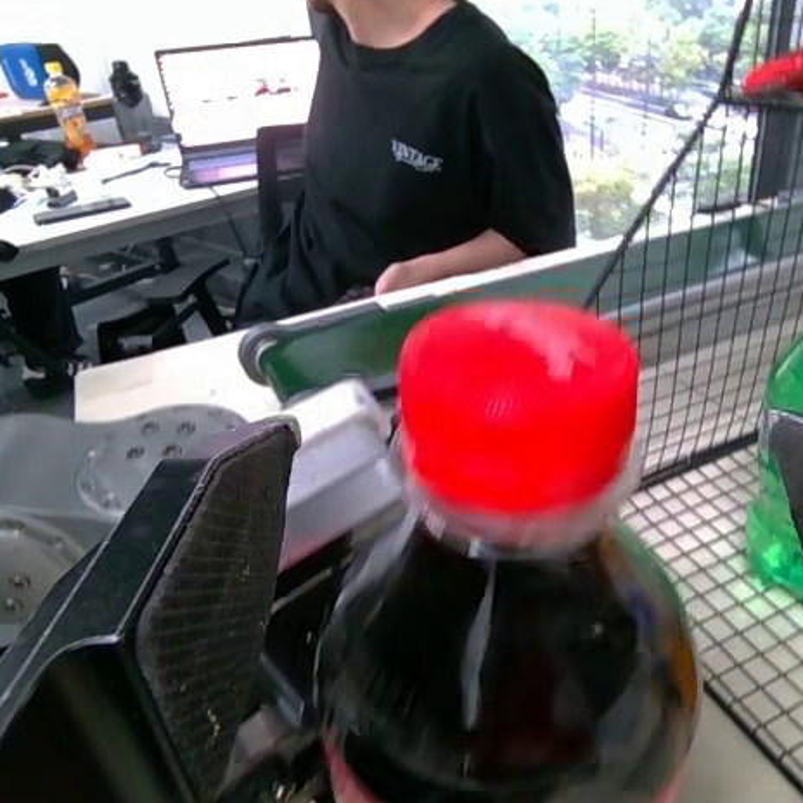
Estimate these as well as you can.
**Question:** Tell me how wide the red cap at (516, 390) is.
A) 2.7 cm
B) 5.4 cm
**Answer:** A

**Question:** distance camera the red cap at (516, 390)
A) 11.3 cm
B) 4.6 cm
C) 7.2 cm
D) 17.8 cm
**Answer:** C

